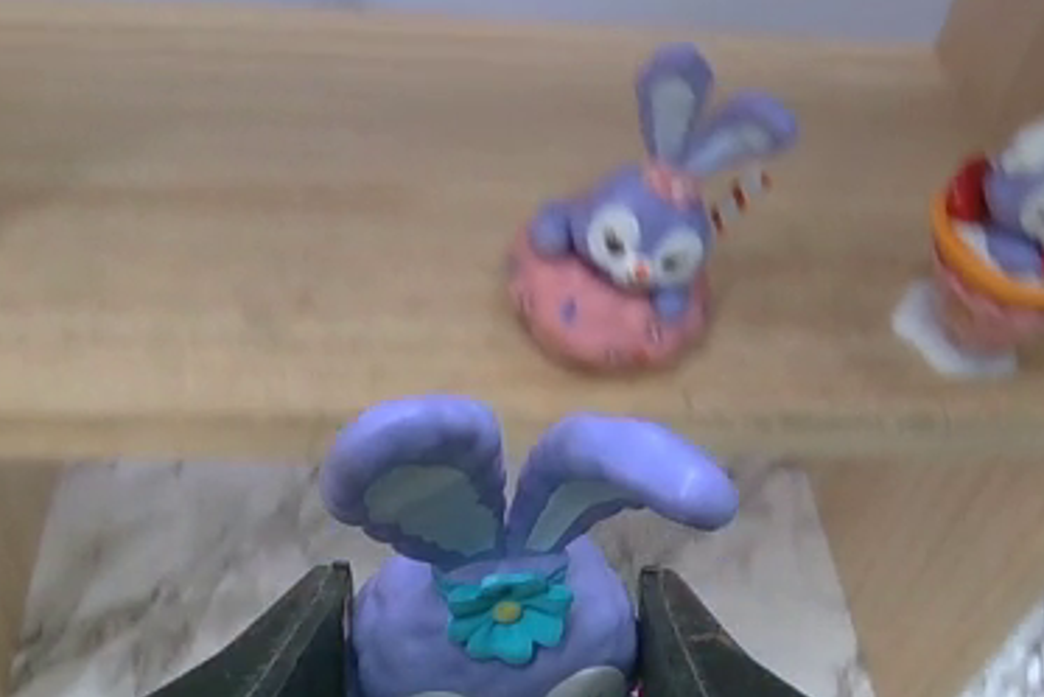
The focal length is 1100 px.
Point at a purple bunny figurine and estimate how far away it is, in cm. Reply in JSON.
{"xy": [639, 233], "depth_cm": 26.7}
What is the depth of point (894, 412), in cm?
30.5
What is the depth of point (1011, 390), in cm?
31.6
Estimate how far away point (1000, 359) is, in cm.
31.7
